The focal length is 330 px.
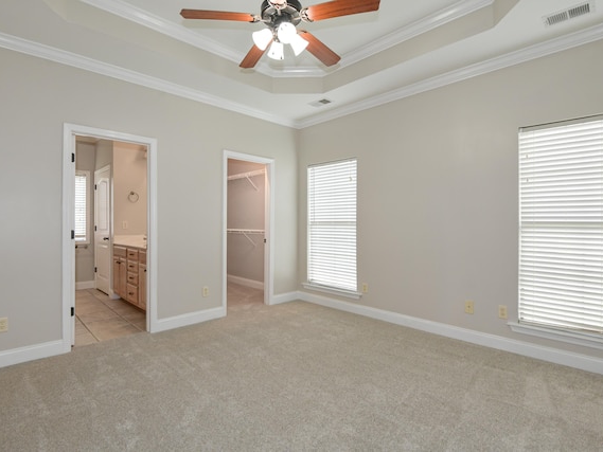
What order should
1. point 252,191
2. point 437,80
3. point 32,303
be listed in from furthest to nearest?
1. point 252,191
2. point 437,80
3. point 32,303

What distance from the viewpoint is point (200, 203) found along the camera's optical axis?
13.4ft

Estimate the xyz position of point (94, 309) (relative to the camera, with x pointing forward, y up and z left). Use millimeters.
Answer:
(4630, -1192, 2944)

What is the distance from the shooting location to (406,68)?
338 cm

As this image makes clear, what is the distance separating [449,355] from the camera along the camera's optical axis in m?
3.08

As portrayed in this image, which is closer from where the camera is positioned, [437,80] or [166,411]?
[166,411]

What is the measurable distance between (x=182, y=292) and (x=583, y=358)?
3.95 metres

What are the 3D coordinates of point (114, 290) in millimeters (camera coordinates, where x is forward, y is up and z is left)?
(5181, -1029, 2970)

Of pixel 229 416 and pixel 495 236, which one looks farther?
pixel 495 236

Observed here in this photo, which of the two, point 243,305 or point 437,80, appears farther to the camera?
point 243,305

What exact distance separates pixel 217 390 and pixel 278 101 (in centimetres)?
339

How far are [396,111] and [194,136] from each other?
2497 mm

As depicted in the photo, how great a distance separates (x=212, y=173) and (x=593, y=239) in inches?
155

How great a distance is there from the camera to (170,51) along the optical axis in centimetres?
315

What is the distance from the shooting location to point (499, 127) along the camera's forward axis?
3.24m

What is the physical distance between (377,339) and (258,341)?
126 centimetres

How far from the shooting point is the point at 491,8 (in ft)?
8.94

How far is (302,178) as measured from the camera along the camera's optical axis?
5.25 metres

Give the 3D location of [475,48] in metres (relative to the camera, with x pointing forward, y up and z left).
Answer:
(3.01, 1.61, -1.57)

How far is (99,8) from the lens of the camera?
8.94ft

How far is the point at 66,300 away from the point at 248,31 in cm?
310

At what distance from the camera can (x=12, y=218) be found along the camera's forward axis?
9.21 ft

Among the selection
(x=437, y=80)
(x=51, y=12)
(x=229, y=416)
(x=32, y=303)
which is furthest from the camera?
(x=437, y=80)
